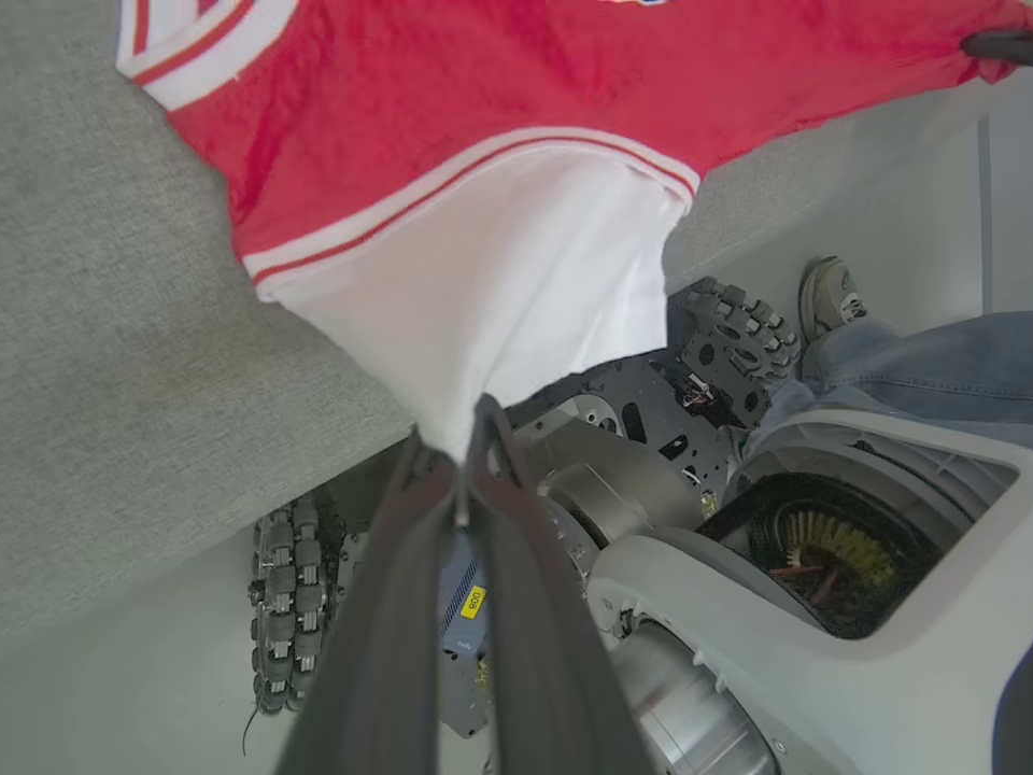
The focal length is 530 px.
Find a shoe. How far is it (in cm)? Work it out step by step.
Pixel: (828, 299)
Opposite edges: (799, 308), (855, 284)
Span in the image = √((855 - 799)² + (308 - 284)²) = 61 px
Real span ≈ 9.9 cm
Distance = focal length × real span / span in the image = 530 × 9.9 / 61 = 86.0 cm
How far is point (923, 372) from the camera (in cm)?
76.4
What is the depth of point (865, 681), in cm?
18.8
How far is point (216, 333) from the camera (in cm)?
19.0
